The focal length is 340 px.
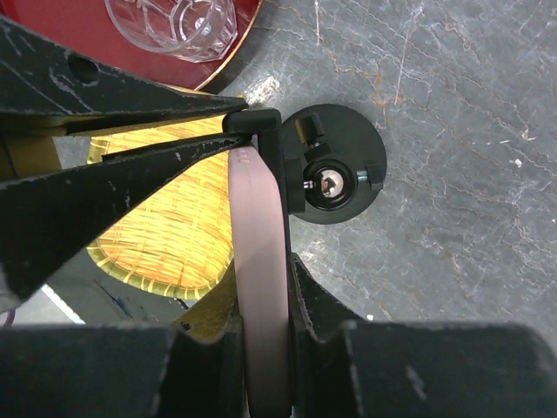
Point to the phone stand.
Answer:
(335, 178)

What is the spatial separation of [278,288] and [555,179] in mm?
339

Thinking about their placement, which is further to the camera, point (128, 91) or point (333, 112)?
point (333, 112)

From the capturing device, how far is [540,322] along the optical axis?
0.332 m

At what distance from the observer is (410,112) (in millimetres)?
311

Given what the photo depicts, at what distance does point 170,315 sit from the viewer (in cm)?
39.5

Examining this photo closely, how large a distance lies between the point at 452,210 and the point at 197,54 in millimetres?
278

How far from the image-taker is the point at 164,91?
11.2 centimetres

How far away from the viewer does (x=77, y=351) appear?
32mm

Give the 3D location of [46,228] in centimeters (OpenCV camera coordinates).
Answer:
(-4.7, 0.4, 6.9)

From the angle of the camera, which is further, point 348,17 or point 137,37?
point 348,17

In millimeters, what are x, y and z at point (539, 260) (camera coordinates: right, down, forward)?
(250, 49, 321)

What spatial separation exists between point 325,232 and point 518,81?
0.216m

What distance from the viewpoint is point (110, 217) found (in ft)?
0.294

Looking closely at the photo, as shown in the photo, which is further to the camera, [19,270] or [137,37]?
[137,37]

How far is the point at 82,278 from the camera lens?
0.400m

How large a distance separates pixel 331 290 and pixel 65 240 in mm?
313

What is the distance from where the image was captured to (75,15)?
33.9 centimetres
